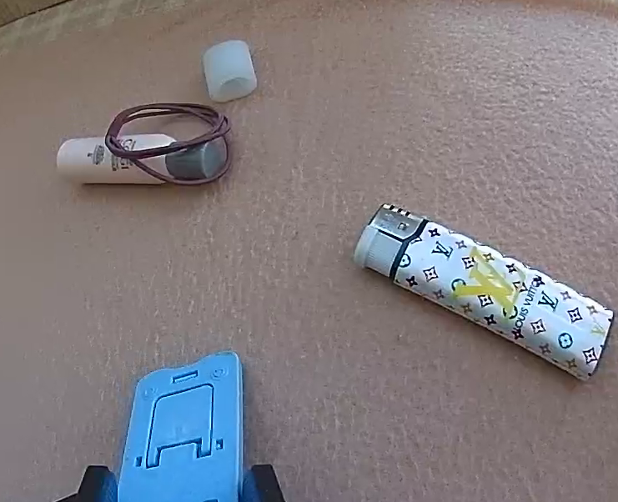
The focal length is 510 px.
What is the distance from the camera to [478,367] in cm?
14.5

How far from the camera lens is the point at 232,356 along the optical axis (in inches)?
6.15

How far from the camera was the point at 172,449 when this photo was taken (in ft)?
0.435

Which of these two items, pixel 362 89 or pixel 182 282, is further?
pixel 362 89

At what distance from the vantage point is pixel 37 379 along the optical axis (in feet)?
0.577

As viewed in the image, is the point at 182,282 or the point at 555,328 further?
the point at 182,282

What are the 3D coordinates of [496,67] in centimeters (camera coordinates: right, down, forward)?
(8.1, -7.7, 19.6)

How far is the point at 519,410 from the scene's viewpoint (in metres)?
0.137

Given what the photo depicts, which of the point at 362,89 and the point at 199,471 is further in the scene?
the point at 362,89

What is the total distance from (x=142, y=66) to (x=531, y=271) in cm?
20.8

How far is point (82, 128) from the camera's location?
23.8 cm

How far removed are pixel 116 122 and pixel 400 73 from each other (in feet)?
0.392

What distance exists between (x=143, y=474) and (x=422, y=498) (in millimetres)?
80

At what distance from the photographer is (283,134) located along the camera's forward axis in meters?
0.202

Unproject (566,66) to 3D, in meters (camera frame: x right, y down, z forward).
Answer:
(0.113, -0.081, 0.190)

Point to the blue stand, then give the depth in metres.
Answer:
(183, 488), 0.122 metres

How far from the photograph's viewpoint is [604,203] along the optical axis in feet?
0.524

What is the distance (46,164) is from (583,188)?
0.238m
